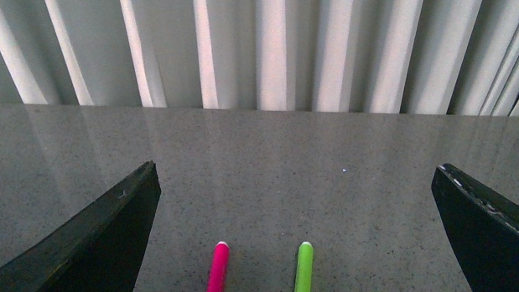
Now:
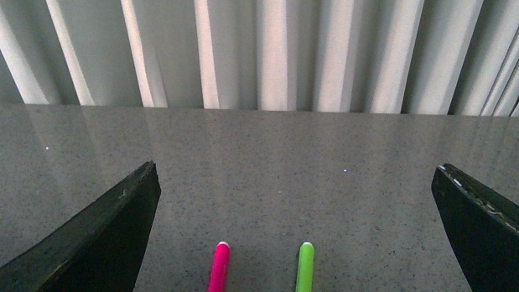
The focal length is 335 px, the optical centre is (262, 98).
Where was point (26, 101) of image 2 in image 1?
[25, 102]
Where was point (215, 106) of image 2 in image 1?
[214, 106]
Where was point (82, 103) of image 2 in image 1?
[81, 103]
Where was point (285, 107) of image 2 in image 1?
[284, 107]
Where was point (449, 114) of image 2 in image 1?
[448, 114]
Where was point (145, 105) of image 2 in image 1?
[144, 105]
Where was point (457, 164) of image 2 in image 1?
[456, 163]
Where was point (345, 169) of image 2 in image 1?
[343, 169]
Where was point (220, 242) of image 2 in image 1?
[219, 242]
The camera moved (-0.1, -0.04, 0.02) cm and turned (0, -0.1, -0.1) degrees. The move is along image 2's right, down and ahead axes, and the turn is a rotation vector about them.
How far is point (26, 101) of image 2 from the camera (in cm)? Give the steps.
In image 1: (25, 102)
Lens distortion: small
With the camera's turn undone = (25, 102) rotated by (0, 0.1, 0.1) degrees = (26, 102)
Shift in y = 102 - 101 = 1 px, too small to triangulate
Depth ≈ 70.9 cm
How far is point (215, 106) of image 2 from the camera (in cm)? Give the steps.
In image 1: (214, 106)
Lens distortion: small
With the camera's turn undone = (214, 106) rotated by (0, 0.1, 0.1) degrees = (215, 106)
Shift in x = 215 - 215 = 0 px, too small to triangulate
Depth ≈ 68.1 cm
